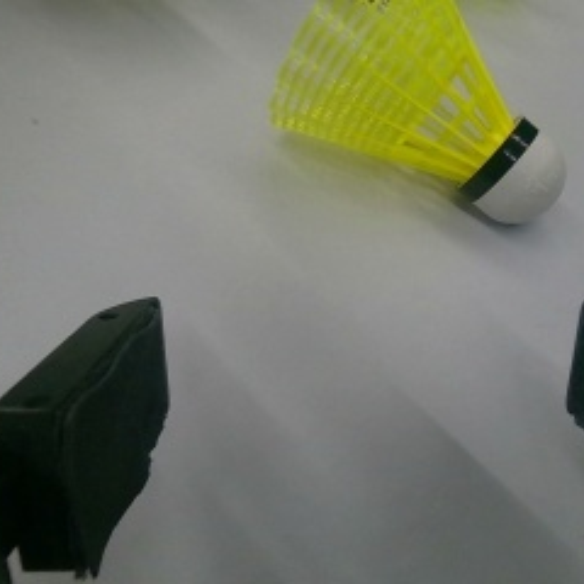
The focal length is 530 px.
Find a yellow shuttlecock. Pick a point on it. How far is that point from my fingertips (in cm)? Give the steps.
Where the fingertips would meet: pixel (364, 322), depth ≈ 11.2 cm
Yellow shuttlecock: pixel (385, 91), depth ≈ 13.5 cm
Ahead = object depth - fingertip depth = 13.5 - 11.2 = 2.3 cm
Right of the fingertips ≈ 0.7 cm
Down from the fingertips ≈ -5.8 cm
Total distance = √(ahead² + right² + down²) = √(2.3² + 0.7² + (-5.8)²) = 6.3 cm
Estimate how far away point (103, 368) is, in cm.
7.0
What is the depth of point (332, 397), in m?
0.122
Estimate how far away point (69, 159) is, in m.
0.154
